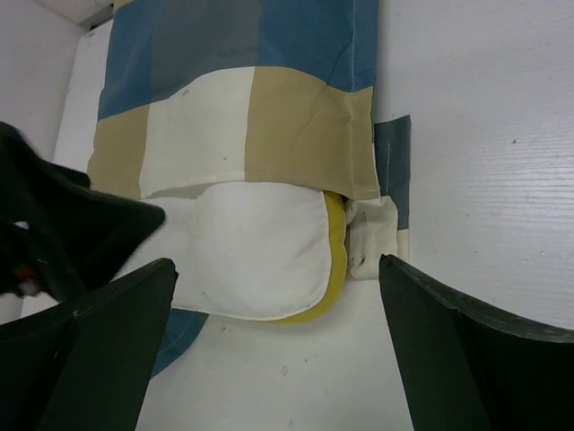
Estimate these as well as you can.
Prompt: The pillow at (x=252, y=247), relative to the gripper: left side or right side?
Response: Left.

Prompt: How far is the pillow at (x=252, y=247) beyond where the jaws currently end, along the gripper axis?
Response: Around 7.2 cm.

